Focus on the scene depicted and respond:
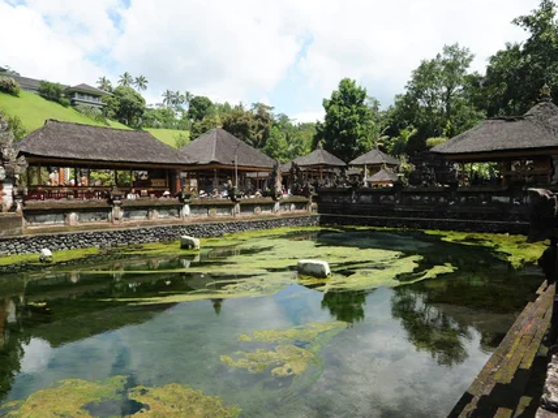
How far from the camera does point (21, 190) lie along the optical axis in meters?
14.9

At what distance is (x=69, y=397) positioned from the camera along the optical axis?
4.86 m

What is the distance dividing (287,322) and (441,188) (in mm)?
16741

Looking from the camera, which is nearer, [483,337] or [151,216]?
[483,337]

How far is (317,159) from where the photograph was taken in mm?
37721

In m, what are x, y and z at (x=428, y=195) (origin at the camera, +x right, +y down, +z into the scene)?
(8.06, -0.72, 22.46)

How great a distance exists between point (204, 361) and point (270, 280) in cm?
500

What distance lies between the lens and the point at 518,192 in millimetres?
19471

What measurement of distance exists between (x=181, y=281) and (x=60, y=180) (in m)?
21.4

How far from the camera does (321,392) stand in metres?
5.23

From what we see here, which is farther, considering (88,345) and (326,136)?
(326,136)

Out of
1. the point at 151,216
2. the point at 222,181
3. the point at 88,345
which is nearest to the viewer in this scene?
the point at 88,345

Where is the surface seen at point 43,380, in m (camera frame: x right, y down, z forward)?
(-3.32, 2.42, 5.29)

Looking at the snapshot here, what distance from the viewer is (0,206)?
13226 mm

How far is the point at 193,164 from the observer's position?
82.8 ft

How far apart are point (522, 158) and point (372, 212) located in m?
8.06

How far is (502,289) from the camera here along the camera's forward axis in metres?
10.2

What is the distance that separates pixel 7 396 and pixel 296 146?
54.5 metres

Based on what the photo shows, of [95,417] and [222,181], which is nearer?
[95,417]

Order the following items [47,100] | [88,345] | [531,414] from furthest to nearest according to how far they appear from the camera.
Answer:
[47,100] → [88,345] → [531,414]

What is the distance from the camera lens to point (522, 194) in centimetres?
1937

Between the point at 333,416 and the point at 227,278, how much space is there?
22.5 feet

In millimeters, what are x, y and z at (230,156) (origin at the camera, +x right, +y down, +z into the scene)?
(-3564, -3740, 28029)
